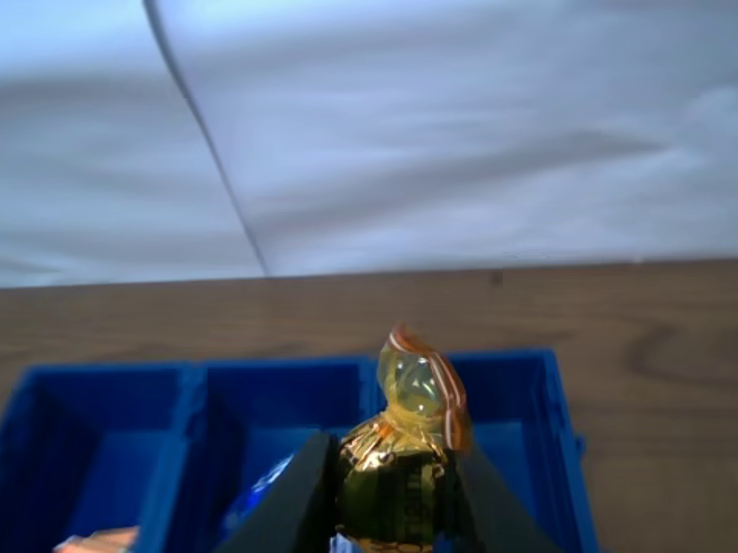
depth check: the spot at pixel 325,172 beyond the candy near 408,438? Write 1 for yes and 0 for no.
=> 1
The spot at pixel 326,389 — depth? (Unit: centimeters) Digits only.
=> 29
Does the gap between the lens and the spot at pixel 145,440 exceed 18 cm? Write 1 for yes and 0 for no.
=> 1
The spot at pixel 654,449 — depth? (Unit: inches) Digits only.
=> 12
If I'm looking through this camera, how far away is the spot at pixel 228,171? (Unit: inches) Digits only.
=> 13
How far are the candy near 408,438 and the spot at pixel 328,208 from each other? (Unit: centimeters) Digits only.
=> 28
